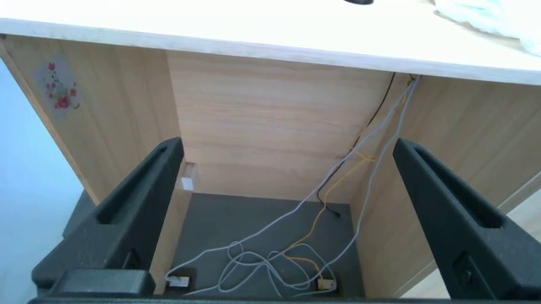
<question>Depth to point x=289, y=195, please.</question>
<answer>122.5 cm</answer>
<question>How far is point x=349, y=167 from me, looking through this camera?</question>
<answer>107.7 cm</answer>
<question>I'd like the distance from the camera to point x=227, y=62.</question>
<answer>78.9 cm</answer>
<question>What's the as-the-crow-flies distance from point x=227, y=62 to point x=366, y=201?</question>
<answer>71.3 cm</answer>
